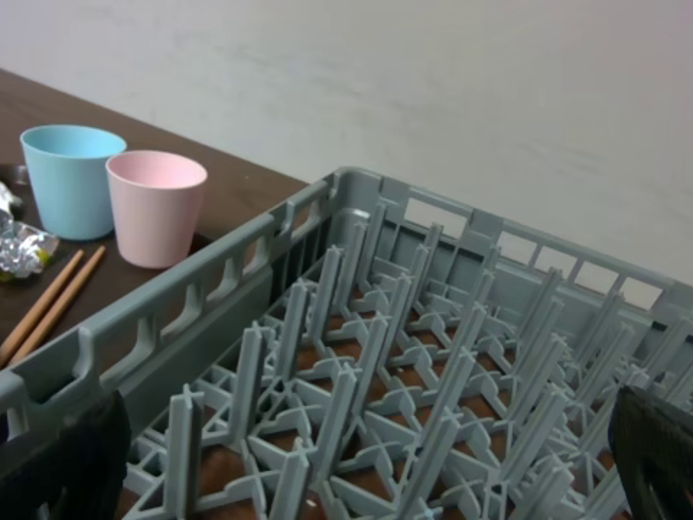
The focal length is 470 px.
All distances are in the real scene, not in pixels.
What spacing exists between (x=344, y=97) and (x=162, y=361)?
1.477 ft

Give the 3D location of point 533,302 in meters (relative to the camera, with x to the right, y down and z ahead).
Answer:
(0.175, 0.040, 0.429)

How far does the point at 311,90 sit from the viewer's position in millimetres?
624

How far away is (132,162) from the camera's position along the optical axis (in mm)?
406

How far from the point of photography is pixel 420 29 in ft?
1.787

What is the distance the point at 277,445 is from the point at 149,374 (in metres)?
0.085

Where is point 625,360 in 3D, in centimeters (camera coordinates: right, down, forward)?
(25.8, 9.3, 41.6)

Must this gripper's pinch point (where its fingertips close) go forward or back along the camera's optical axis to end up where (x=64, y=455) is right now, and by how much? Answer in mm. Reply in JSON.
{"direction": "back", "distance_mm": 21}

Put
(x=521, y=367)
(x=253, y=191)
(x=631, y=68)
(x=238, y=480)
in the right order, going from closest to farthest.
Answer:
(x=238, y=480) → (x=521, y=367) → (x=631, y=68) → (x=253, y=191)

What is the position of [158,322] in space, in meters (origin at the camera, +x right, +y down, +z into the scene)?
(-0.098, 0.033, 0.250)

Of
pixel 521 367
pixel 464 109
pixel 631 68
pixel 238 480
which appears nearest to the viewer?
pixel 238 480

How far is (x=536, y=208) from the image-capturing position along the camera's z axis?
1.876ft

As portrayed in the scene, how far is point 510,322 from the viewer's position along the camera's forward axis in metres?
0.452

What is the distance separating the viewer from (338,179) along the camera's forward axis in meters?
0.446

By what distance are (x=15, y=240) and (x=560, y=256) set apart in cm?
47.0

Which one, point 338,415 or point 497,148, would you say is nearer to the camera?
point 338,415

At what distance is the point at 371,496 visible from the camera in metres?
0.258

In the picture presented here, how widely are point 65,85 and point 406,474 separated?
2.664 ft

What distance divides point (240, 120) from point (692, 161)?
0.572m

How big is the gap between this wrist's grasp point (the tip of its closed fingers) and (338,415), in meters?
0.178

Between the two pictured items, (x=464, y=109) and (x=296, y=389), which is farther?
(x=464, y=109)

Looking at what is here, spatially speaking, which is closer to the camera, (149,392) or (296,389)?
(149,392)

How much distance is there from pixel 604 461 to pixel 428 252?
8.25 inches

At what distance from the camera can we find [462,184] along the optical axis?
595 mm

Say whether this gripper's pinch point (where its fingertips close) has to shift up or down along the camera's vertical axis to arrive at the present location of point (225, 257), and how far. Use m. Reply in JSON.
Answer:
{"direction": "up", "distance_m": 0.036}

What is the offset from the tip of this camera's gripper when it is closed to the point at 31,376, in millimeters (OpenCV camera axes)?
(-127, 11, 93)

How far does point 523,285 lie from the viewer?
444mm
